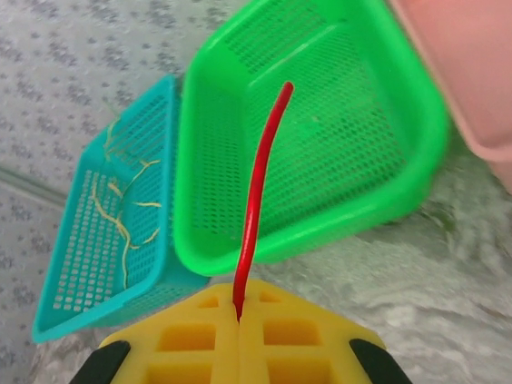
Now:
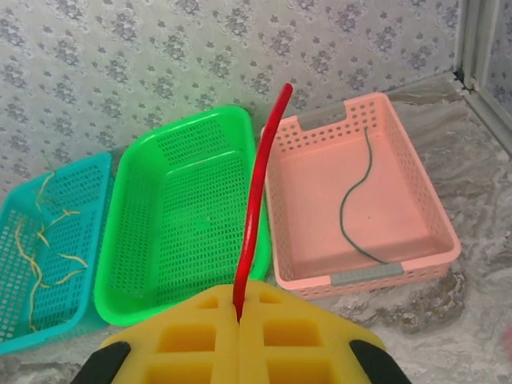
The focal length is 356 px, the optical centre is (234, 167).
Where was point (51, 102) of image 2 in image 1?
[91, 27]
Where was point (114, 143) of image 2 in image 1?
[179, 67]
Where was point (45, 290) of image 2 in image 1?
[136, 251]
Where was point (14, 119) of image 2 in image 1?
[62, 63]
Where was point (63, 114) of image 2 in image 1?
[109, 41]
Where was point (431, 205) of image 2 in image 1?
out of view
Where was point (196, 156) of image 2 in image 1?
[281, 50]
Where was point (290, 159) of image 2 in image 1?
[426, 2]
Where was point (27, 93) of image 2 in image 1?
[62, 21]
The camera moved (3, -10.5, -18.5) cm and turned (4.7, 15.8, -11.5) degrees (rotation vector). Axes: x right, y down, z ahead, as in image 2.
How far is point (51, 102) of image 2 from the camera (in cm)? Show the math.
In image 1: (91, 27)
Lens distortion: small
Corrected for the turn = (91, 27) rotated by (-4.7, -15.8, 11.5) degrees = (2, 2)
Disparity in y = 2 - 102 = -100 px
Pixels from centre = 2 - 167 = -165 px
Depth = (focal length * move down - pixels from centre * move ahead) / disparity = (356 * (-10.5) - (-165) * (-18.5)) / (-100) = (-3738 - 3052.5) / (-100) = -6790.5 / (-100) = 67.9 cm
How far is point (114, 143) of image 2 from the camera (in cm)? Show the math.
In image 1: (179, 67)
Lens distortion: small
Corrected for the turn = (179, 67) rotated by (-4.7, -15.8, 11.5) degrees = (94, 72)
Disparity in y = 72 - 143 = -71 px
Pixels from centre = 72 - 167 = -95 px
Depth = (focal length * move down - pixels from centre * move ahead) / disparity = (356 * (-10.5) - (-95) * (-18.5)) / (-71) = (-3738 - 1757.5) / (-71) = -5495.5 / (-71) = 77.4 cm
